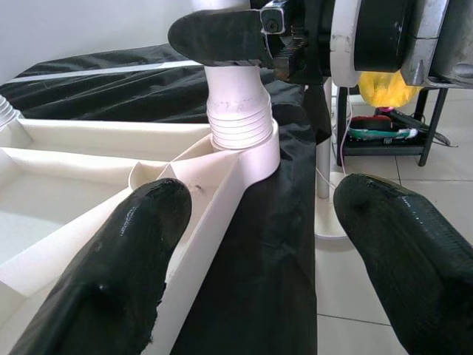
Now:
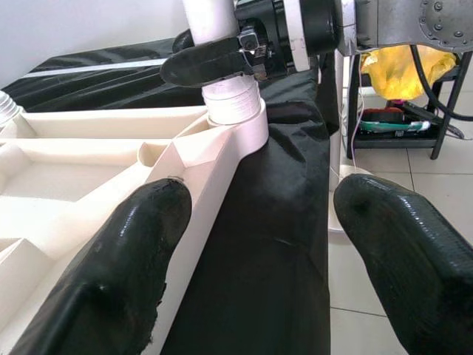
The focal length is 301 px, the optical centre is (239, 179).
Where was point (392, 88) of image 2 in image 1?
[379, 96]
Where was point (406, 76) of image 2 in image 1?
[393, 84]
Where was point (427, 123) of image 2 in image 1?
[414, 131]
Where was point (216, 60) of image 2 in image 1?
moved
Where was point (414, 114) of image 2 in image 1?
[402, 121]
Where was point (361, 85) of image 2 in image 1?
[349, 93]
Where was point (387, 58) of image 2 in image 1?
hidden
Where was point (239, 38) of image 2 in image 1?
moved
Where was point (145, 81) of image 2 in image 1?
[133, 87]
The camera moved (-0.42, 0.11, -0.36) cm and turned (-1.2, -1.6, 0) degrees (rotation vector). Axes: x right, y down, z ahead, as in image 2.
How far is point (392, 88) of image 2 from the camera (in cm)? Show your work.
Match in image 1: (379, 96)
Lens distortion: small
With the camera's turn undone = (379, 96) rotated by (1.2, 1.6, 0) degrees = (390, 88)
Parallax in x = 390 - 392 = -2 px, too small to triangulate
Depth: about 85.7 cm
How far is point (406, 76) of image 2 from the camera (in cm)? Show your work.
Match in image 1: (393, 84)
Lens distortion: small
With the camera's turn undone = (393, 84) rotated by (1.2, 1.6, 0) degrees = (405, 76)
Parallax in x = 405 - 406 = -1 px, too small to triangulate
Depth: about 83.7 cm
